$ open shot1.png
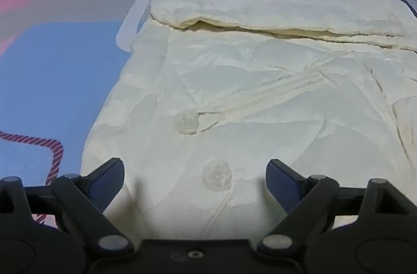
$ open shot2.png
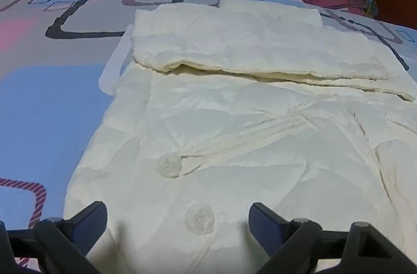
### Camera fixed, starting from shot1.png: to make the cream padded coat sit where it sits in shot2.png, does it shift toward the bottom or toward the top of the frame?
toward the bottom

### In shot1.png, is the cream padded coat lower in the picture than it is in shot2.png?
no

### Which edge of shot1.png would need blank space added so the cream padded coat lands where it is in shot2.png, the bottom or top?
top

